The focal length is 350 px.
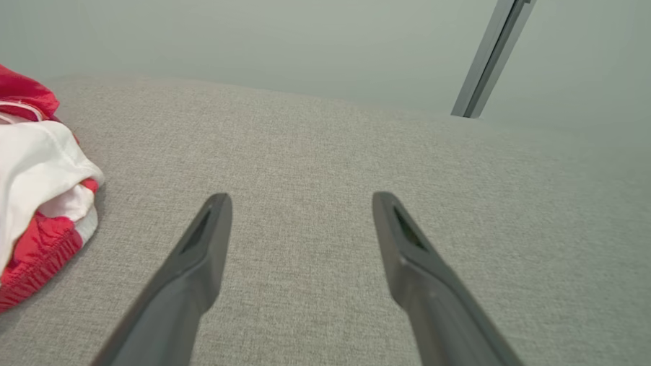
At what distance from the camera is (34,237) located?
0.547 ft

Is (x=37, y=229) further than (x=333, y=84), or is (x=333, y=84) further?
(x=333, y=84)

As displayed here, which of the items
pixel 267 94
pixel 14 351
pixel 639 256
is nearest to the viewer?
pixel 14 351

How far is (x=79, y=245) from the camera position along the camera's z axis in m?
0.190

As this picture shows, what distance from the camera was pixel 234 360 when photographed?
0.166 metres

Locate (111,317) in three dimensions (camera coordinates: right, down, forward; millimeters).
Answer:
(-107, 68, 171)

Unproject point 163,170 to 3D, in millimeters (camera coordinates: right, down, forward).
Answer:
(-122, -9, 260)

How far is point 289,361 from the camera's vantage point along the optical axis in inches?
6.67

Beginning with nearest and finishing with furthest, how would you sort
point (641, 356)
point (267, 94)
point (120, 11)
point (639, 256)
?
point (641, 356), point (639, 256), point (267, 94), point (120, 11)

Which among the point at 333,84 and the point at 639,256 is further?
the point at 333,84

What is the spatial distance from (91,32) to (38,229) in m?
0.619

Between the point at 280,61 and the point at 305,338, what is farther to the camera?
the point at 280,61

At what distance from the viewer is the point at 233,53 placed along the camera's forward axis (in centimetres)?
65.3

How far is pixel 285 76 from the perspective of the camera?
683mm

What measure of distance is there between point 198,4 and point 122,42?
17.1 centimetres

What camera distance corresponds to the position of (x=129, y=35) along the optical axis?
631 mm

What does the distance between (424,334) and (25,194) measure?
0.205 meters

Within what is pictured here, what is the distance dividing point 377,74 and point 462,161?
400mm

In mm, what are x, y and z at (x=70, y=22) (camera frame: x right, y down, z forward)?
(-471, -298, 614)

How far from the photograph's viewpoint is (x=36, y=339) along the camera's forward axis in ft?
0.517

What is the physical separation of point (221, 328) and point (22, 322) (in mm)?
97

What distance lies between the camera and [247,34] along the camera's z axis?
0.634 meters

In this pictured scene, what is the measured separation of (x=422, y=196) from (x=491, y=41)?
524mm
